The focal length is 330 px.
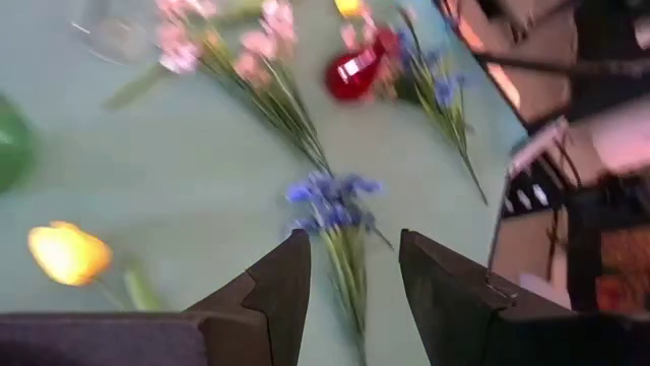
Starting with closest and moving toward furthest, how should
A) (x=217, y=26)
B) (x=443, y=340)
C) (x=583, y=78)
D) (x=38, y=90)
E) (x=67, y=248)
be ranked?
(x=443, y=340) < (x=67, y=248) < (x=38, y=90) < (x=217, y=26) < (x=583, y=78)

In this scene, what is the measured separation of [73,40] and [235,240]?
0.23 m

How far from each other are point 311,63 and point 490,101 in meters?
0.44

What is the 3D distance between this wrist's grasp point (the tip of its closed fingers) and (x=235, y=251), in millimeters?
233

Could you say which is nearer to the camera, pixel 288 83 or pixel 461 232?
pixel 288 83

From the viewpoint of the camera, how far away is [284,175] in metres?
0.37

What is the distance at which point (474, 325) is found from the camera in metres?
0.06

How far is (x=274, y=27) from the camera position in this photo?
0.41 m

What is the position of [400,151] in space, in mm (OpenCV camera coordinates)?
(110, -51, 497)

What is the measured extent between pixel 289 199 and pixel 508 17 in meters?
0.84

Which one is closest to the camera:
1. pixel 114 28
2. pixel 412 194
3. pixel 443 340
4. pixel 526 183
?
pixel 443 340

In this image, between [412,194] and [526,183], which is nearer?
[412,194]

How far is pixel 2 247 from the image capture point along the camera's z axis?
0.738ft

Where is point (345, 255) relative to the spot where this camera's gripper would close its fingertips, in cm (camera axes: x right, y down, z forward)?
(1.0, 6.0, 26.3)

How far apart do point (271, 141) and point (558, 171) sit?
0.76 meters

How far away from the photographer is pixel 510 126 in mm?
708

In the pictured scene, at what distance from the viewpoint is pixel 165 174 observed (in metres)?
0.30

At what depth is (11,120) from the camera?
0.704ft

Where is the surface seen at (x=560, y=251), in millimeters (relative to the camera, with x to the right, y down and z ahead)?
(1837, 518, 2577)

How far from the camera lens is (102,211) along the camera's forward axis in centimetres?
26.3

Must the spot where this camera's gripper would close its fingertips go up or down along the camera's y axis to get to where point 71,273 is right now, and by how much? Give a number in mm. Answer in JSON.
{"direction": "down", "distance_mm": 40}

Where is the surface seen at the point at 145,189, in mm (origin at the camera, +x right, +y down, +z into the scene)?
(-159, 3, 286)

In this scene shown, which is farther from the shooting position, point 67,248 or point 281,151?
point 281,151

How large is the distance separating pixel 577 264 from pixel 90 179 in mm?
2980

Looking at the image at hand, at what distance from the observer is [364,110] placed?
18.75 inches

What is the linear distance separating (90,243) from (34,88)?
5.45 inches

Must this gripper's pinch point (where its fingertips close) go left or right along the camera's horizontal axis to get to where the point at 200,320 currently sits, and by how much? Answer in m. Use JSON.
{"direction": "left", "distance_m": 0.023}
